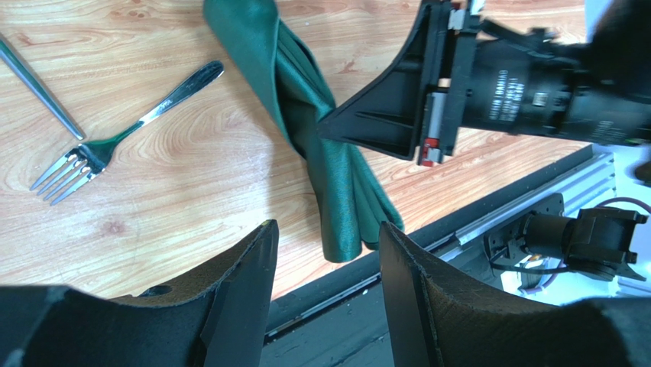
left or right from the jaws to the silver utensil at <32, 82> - Left.
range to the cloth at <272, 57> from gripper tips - 5.8 inches.
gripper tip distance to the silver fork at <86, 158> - 7.9 inches.
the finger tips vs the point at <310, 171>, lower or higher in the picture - Lower.
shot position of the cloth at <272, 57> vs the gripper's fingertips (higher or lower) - Higher.
